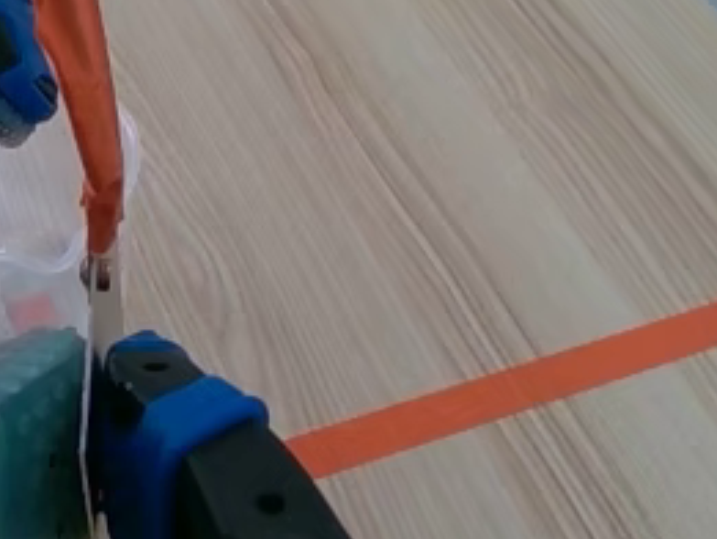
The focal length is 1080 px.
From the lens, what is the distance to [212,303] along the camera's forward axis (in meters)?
0.461

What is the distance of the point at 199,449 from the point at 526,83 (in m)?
0.489

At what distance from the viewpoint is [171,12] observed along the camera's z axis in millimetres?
579

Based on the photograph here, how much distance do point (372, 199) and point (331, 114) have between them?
59 mm

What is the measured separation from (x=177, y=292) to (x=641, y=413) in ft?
0.647

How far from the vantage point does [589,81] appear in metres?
0.568

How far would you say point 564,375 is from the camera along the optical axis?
0.453 metres

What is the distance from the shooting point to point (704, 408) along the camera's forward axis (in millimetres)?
451

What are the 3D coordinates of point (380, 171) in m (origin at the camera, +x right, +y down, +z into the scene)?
(0.009, -0.045, 0.518)

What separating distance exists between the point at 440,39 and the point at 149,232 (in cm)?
19.5

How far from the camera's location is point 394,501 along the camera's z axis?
0.410m

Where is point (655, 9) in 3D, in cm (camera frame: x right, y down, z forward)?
(15.4, -13.6, 60.8)

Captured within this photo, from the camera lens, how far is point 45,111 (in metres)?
0.236

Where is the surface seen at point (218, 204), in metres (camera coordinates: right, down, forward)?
(-0.065, -0.030, 0.497)

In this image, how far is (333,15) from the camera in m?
0.586

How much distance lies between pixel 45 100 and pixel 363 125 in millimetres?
312

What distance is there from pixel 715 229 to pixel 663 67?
0.108m

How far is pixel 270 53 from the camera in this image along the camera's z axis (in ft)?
1.849
